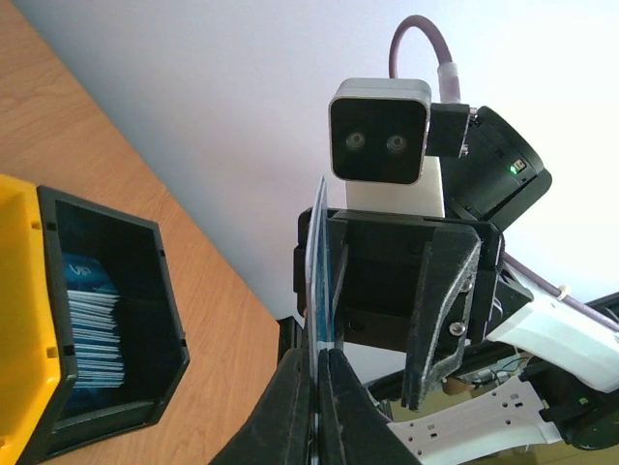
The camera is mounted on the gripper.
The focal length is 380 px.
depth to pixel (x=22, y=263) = 243 mm
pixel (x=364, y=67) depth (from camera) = 534 mm
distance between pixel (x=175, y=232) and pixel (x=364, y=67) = 356 mm
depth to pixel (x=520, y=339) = 316 mm
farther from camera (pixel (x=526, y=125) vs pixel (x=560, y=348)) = pixel (x=526, y=125)
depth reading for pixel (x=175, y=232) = 540 mm
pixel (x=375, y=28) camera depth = 509 mm
